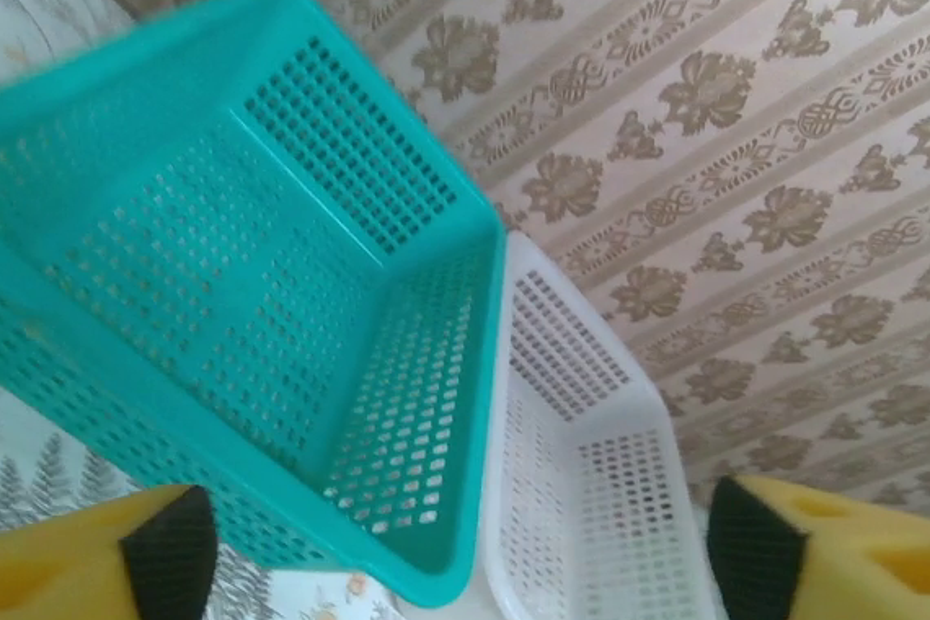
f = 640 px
wrist-cam gripper alignment to the flower-printed table cover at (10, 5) - Left by 27 centimeters, up by 5 centimeters.
the teal basket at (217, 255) lateral offset from jaws - Left by 15 centimeters.
end effector to the flower-printed table cover axial - 34 centimeters.
